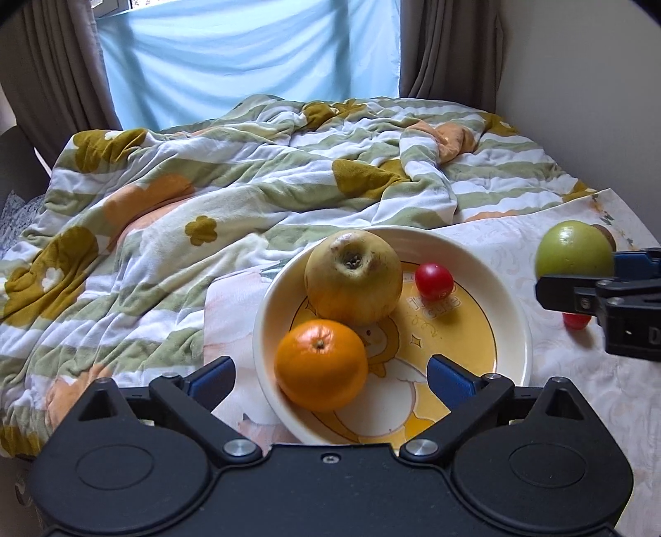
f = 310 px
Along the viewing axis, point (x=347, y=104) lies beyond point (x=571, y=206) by 626 mm.
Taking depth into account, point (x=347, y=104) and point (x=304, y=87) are 354 mm apart.
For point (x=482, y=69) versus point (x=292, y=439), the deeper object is point (x=482, y=69).
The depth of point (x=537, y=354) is 212 mm.
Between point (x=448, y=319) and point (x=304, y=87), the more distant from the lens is point (x=304, y=87).
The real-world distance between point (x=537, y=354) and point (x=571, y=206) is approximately 293 mm.
